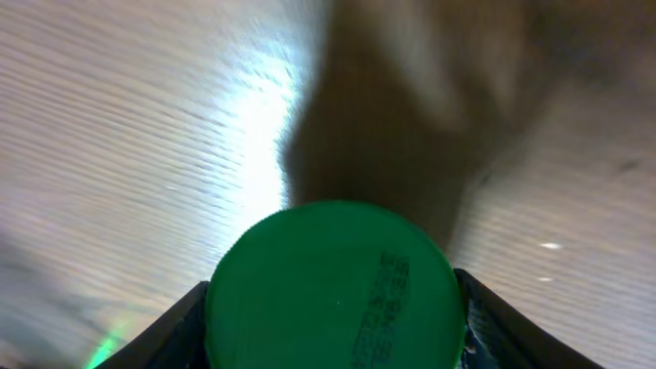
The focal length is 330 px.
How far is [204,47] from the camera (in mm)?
98

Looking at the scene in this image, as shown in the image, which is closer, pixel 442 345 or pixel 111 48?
pixel 442 345

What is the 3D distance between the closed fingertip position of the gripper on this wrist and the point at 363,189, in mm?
42

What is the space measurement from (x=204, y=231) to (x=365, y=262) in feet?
0.31

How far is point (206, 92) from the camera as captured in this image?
0.349ft

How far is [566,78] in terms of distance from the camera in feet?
0.28

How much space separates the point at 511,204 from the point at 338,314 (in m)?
0.08

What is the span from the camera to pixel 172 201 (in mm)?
138

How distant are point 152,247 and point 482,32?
0.523 feet

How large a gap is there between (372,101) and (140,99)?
0.255ft

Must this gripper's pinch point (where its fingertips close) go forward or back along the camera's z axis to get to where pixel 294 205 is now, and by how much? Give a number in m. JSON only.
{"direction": "forward", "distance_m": 0.033}

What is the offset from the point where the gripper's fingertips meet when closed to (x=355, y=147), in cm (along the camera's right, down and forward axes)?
(1.0, -4.7, 1.4)

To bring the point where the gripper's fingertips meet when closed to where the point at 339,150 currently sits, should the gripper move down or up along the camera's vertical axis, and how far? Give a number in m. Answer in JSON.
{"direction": "up", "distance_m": 0.046}

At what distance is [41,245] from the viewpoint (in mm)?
174

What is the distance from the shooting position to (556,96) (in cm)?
8.9

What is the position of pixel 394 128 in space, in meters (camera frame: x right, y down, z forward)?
(0.021, -0.017, 0.103)

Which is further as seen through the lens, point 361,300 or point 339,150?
point 339,150

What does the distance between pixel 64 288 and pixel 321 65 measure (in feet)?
0.69

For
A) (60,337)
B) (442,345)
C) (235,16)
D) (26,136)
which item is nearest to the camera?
(442,345)

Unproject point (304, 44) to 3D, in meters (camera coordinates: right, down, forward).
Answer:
(-0.006, -0.039, 0.093)

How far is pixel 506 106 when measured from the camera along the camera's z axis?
0.305 feet

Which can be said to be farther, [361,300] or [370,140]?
[370,140]

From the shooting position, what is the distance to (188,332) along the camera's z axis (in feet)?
0.22

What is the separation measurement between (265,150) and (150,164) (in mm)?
49

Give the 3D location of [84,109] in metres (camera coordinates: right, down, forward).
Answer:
(-0.087, -0.027, 0.119)

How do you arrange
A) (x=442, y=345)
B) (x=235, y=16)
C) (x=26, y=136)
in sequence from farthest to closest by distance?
(x=26, y=136)
(x=235, y=16)
(x=442, y=345)

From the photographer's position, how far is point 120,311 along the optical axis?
20.1cm
